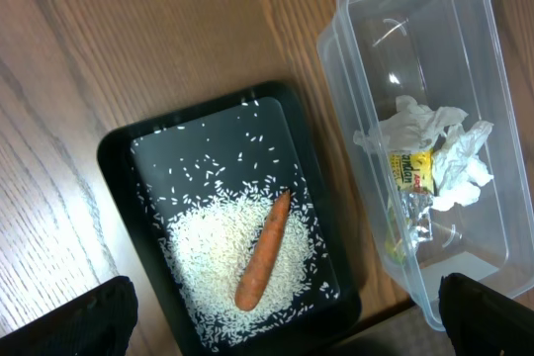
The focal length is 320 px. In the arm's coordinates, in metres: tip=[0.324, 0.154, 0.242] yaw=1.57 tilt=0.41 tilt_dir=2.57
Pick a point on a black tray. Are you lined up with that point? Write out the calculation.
Black tray: at (147, 147)
Where the gripper would land: (229, 183)
Offset right in the image ≈ -0.080 m
Offset up in the image ≈ 0.038 m
Image right, in the arm's axes = (cos(yaw), sin(yaw)) = (cos(1.57), sin(1.57)) = (0.001, 1.000)
Image up, in the arm's axes = (-sin(yaw), cos(yaw)) = (-1.000, 0.001)
Move = offset right × image right + offset up × image up = -0.080 × (0.001, 1.000) + 0.038 × (-1.000, 0.001) = (-0.038, -0.080) m
Goal = tip + move = (0.324, 0.154) + (-0.038, -0.080) = (0.286, 0.074) m
Distance to move = √((-0.038)² + (-0.080)²) = 0.089 m
Lined up (within 0.02 m)? 0.089 ≥ 0.02, so no
